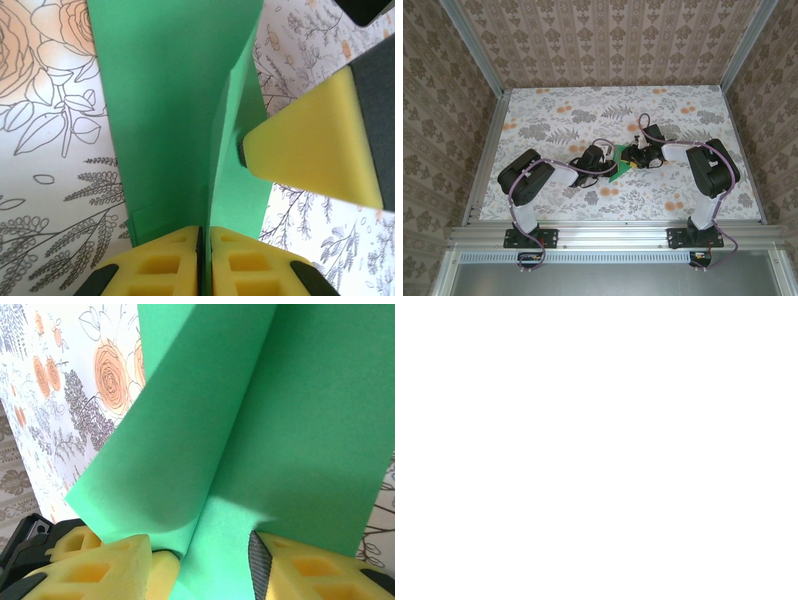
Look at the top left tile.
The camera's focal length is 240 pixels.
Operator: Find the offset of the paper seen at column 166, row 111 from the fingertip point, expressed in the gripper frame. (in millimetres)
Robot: 15 mm to the left; 42 mm up; 26 mm forward
